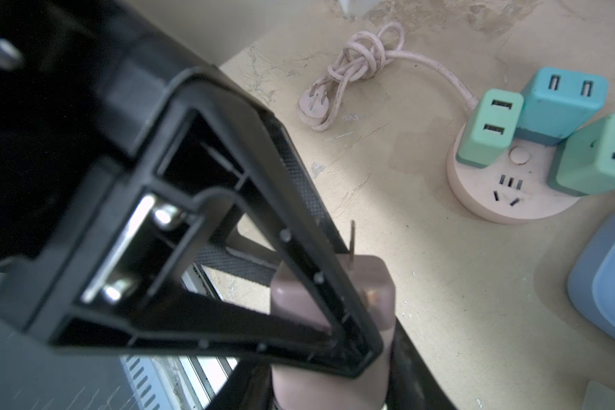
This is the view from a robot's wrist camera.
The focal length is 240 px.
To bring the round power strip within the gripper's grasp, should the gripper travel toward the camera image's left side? No.
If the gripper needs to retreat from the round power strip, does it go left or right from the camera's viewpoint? Left.
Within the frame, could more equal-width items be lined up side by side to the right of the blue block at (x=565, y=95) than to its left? No.
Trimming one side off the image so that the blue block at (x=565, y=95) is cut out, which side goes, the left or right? Right.
